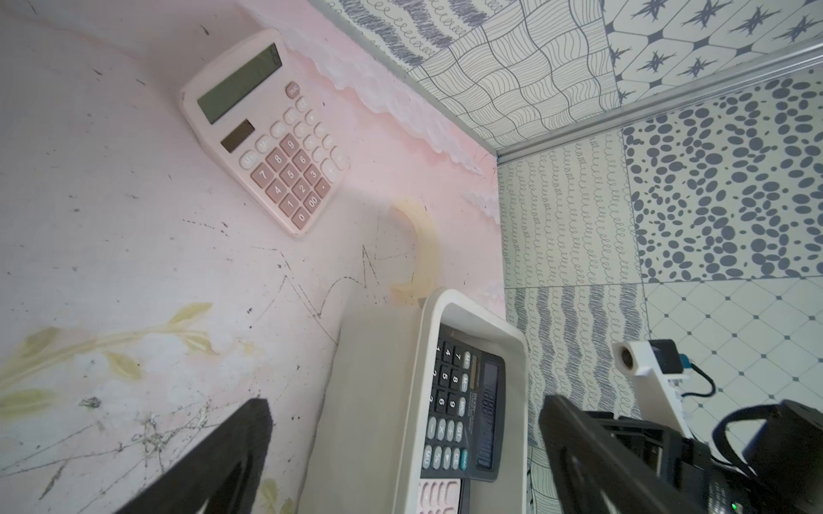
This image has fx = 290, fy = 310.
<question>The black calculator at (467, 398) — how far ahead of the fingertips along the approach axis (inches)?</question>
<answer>Approximately 5.7 inches.</answer>
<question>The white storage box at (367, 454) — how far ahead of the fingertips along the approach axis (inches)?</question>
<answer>Approximately 2.8 inches.</answer>
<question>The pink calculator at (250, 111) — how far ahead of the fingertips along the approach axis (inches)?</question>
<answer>Approximately 8.3 inches.</answer>
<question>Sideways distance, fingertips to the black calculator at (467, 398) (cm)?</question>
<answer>Right: 6.5 centimetres.</answer>
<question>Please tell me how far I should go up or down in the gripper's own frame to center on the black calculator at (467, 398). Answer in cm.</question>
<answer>Down: 18.3 centimetres.</answer>
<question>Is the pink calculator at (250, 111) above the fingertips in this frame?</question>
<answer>Yes.</answer>
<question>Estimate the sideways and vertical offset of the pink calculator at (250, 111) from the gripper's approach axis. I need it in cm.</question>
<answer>Left: 13.5 centimetres, then up: 7.6 centimetres.</answer>
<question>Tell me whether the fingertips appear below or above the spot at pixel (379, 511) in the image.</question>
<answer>Above.</answer>
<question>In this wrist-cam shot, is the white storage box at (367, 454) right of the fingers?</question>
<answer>No.</answer>
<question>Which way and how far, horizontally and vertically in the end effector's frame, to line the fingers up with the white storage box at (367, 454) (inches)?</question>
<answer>Left: 1.2 inches, then down: 5.7 inches.</answer>
